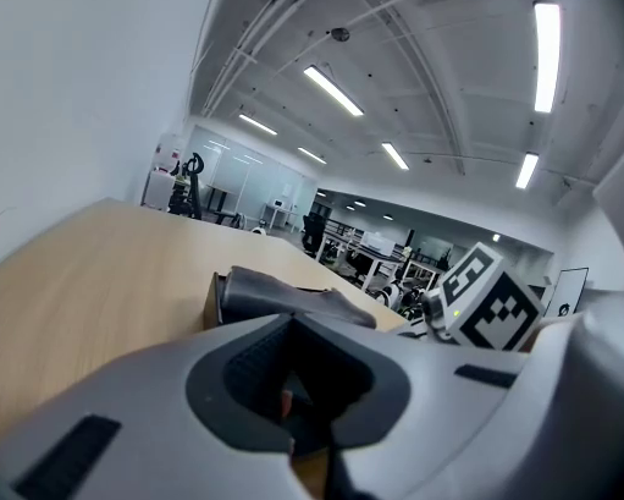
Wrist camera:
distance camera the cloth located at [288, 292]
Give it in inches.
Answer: About 12.8 inches.
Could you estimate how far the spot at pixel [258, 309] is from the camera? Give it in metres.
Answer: It's roughly 0.248 metres from the lens.
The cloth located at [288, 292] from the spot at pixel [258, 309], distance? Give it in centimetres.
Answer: Best guess: 8.5 centimetres.
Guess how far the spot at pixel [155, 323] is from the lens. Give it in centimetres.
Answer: I'd say 21.9 centimetres.
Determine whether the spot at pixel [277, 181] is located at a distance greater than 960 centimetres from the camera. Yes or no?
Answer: No
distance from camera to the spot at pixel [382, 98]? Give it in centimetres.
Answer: Close to 284.0 centimetres.
